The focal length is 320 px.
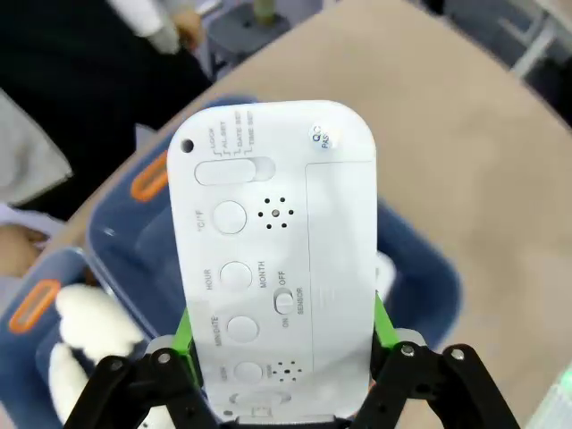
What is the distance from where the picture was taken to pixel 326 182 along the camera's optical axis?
100 millimetres

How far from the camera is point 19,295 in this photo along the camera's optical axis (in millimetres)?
232

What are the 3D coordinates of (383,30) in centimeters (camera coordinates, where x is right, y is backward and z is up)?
(15.3, -43.0, 29.3)

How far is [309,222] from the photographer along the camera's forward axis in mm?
102

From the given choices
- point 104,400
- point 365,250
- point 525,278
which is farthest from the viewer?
point 525,278

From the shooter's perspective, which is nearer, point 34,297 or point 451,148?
point 34,297

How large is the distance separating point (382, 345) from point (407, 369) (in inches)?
0.62

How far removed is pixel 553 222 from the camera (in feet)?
1.118

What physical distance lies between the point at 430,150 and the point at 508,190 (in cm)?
12.2

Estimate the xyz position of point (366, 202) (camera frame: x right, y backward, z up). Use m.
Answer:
(0.026, -0.102, 0.005)

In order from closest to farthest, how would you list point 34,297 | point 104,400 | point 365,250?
point 104,400 → point 365,250 → point 34,297

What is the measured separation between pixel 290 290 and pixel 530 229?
0.392m

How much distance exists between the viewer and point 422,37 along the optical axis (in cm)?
42.8

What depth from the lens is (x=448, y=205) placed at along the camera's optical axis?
1.131 ft

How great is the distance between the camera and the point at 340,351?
113mm

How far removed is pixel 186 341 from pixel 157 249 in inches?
9.21

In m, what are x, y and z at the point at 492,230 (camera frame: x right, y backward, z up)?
(0.249, -0.337, -0.013)

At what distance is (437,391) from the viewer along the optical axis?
89 mm

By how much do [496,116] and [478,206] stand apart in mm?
159

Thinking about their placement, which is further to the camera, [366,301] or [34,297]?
[34,297]

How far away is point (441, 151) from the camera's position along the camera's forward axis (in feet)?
1.198

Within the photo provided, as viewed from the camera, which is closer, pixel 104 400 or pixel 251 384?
pixel 104 400
